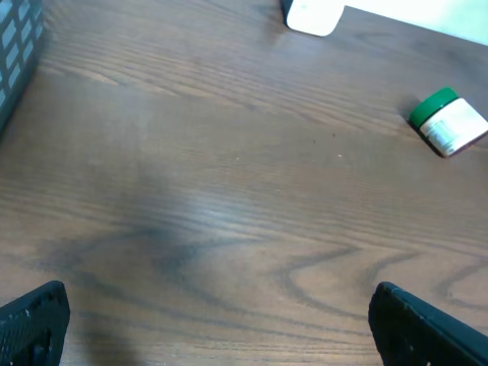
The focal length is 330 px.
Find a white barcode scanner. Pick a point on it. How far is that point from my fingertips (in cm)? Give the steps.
Where the fingertips would meet: at (213, 300), depth ~ 9.5 cm
White barcode scanner: at (312, 15), depth ~ 53.2 cm
Ahead = object depth - fingertip depth = 53.2 - 9.5 = 43.7 cm
Right of the fingertips ~ 15.6 cm
Down from the fingertips ~ -30.6 cm
Total distance = sqrt(ahead**2 + right**2 + down**2) = sqrt(43.7**2 + 15.6**2 + (-30.6)**2) = 55.6 cm
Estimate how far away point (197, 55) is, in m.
0.46
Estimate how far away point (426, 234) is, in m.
0.41
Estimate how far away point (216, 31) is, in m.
0.50
